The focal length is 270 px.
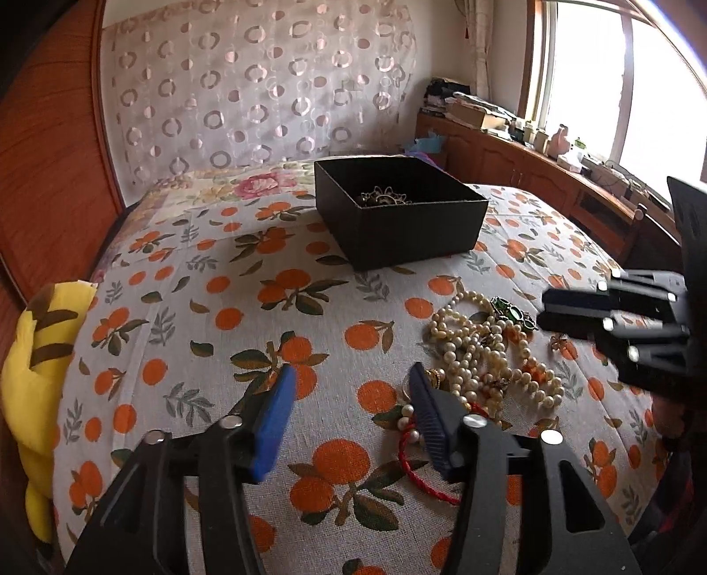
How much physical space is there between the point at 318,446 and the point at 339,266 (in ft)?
0.47

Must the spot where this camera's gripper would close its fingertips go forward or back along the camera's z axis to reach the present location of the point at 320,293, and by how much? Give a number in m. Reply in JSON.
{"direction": "forward", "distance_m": 0.071}

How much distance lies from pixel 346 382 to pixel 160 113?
86.82 inches

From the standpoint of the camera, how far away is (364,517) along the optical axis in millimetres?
97

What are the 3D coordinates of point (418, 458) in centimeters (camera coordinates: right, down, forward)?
(3.3, 8.0, 11.9)

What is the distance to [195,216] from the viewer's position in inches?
11.48

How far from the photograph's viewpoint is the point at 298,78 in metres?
1.43

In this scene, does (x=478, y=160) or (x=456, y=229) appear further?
(x=478, y=160)

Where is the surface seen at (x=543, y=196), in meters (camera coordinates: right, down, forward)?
(1.018, -0.560, 1.111)

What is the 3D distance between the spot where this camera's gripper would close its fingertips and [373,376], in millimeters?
28

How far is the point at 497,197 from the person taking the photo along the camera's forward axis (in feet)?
1.24

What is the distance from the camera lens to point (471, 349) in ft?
0.52

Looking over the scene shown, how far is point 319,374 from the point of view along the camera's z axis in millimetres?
154

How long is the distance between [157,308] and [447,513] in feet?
0.80

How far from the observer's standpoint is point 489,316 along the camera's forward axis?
185 mm

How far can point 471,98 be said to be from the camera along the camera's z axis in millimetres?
1331

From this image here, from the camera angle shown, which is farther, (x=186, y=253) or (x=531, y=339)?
(x=186, y=253)

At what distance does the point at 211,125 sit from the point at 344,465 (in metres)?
2.15

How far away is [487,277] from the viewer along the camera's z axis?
0.736 feet

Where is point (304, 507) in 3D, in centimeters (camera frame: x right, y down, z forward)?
(-2.3, 9.7, 10.0)

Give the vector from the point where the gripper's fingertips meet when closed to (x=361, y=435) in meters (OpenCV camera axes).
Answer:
(0.005, 0.035, -0.002)

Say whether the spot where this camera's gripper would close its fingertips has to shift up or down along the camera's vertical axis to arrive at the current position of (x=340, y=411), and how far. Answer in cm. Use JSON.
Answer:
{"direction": "down", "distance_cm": 2.4}

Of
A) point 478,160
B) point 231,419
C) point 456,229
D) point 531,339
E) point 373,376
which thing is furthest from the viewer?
point 478,160

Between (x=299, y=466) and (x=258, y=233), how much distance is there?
0.22 metres

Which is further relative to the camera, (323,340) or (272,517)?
(323,340)

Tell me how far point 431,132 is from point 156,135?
6.946ft

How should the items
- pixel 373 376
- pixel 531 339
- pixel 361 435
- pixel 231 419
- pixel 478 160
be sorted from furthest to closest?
1. pixel 478 160
2. pixel 531 339
3. pixel 373 376
4. pixel 361 435
5. pixel 231 419
